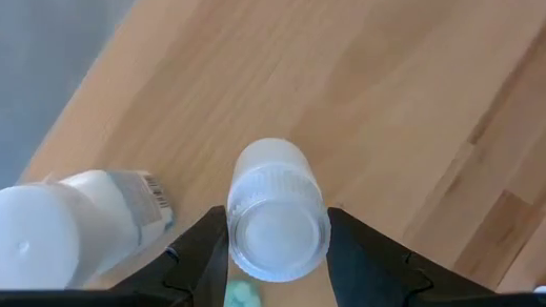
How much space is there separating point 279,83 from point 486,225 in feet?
0.876

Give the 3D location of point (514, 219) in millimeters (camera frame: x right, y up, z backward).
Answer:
(228, -62, -331)

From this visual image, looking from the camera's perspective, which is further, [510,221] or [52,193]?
[510,221]

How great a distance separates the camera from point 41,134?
45.91 inches

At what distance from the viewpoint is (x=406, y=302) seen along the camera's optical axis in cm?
6.1

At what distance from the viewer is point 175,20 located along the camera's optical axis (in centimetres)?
19.0

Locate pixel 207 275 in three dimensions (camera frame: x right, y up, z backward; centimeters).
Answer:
(-1.3, -2.5, -6.7)

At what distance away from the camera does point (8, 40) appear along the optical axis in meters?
1.184

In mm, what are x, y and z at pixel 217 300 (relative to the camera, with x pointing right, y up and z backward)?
(-13, -35, -78)

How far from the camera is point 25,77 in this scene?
117.6cm

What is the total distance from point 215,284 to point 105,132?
0.468ft

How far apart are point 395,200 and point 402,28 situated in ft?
0.304

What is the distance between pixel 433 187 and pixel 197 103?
0.443 feet

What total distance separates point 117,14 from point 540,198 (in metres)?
1.285

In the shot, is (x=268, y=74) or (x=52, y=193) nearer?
(x=52, y=193)

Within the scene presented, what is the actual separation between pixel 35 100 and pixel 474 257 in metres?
1.375

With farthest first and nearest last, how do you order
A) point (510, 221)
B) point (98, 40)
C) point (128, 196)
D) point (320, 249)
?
point (98, 40)
point (510, 221)
point (128, 196)
point (320, 249)

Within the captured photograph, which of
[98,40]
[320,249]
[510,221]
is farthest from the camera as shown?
[98,40]

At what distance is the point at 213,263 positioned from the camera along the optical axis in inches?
2.81

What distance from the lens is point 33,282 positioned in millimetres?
99

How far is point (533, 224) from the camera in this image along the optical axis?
0.331m

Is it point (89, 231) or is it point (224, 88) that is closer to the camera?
point (89, 231)

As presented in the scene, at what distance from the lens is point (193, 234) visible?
0.264 ft
